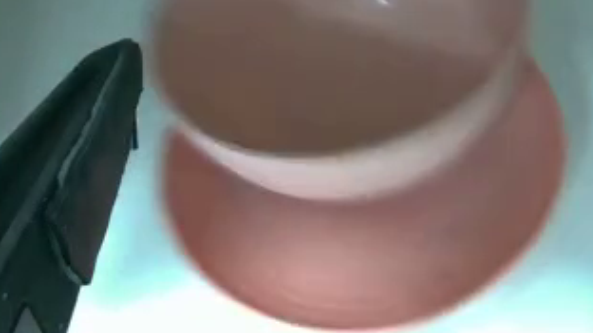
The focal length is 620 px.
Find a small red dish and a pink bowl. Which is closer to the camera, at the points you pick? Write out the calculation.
Small red dish: pixel (367, 263), depth ~ 24.4 cm
Pink bowl: pixel (339, 44), depth ~ 29.1 cm
Depths: 24.4 < 29.1
Answer: small red dish
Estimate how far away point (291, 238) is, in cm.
25.5
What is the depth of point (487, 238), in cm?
24.0
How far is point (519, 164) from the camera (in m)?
0.26
